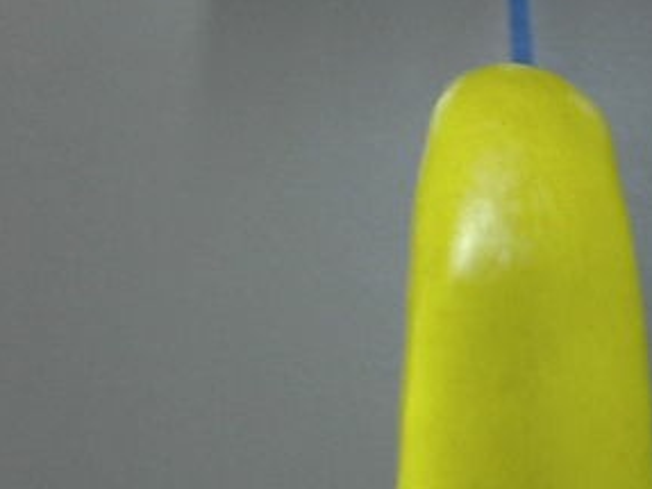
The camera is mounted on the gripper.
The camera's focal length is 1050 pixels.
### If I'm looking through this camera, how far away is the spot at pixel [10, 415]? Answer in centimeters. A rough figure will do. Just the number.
50

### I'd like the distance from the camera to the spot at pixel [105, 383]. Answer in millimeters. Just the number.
490

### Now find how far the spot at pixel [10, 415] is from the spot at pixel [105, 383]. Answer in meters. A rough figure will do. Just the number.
0.05

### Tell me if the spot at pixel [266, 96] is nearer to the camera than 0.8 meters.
yes

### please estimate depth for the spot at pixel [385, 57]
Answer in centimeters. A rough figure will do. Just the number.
53

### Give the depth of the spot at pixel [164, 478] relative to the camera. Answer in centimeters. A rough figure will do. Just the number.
45

